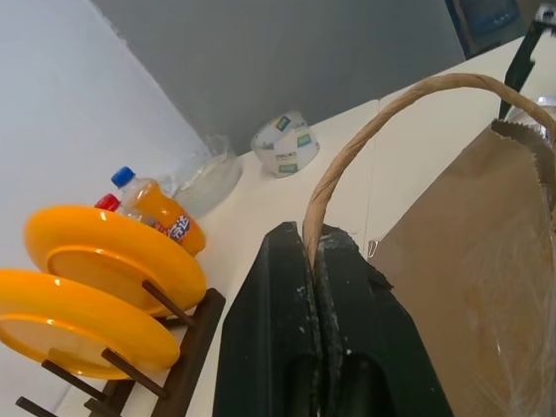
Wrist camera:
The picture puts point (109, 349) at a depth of 325mm.
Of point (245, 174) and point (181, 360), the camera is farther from point (245, 174).
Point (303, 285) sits 69mm from the camera.
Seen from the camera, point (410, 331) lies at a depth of 63mm.
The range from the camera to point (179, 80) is 778mm.
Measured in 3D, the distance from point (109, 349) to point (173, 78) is 595mm.
